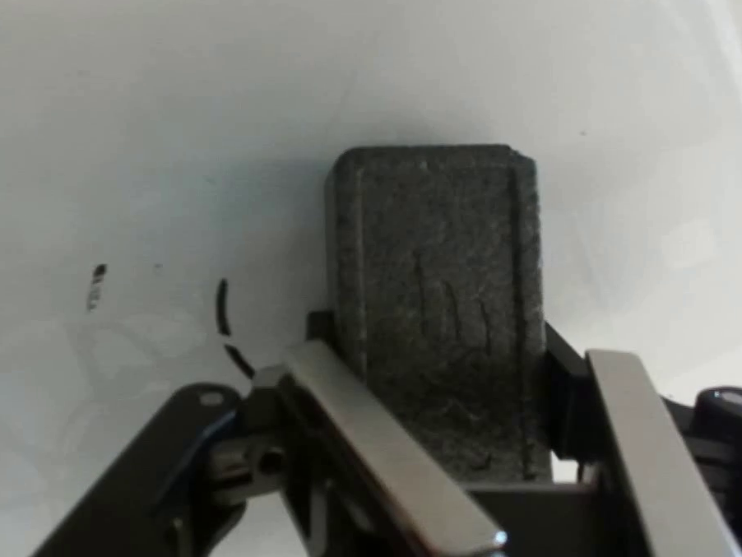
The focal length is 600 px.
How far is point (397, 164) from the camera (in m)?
0.138
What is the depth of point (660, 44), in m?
0.171
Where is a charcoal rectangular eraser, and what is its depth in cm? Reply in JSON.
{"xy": [433, 220], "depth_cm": 14.0}
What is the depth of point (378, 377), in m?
0.136
